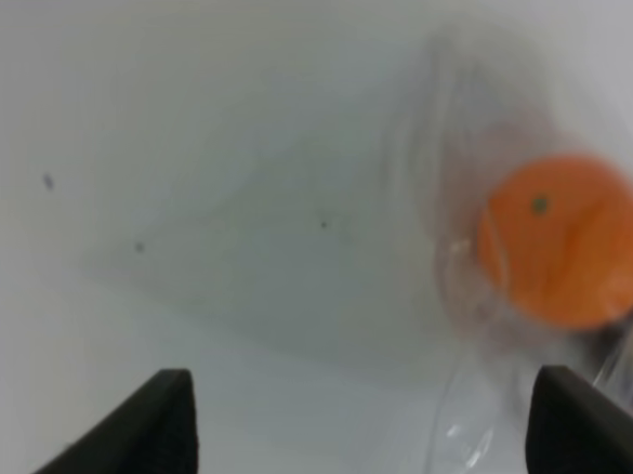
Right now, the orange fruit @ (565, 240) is 127 mm from the gripper tips.
